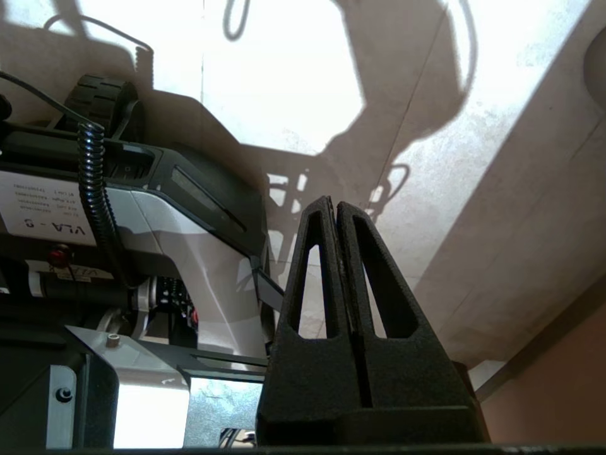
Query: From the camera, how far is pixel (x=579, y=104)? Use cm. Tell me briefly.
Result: Estimated at 61 centimetres.
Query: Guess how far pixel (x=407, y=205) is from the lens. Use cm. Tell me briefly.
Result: Pixel (x=407, y=205) sits about 76 centimetres away.
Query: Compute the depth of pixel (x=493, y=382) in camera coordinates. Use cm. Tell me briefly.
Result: I'd say 123 centimetres.
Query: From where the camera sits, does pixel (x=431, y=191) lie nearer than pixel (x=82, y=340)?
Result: no
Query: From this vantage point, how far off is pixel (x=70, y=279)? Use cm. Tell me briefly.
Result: I'd say 52 centimetres.
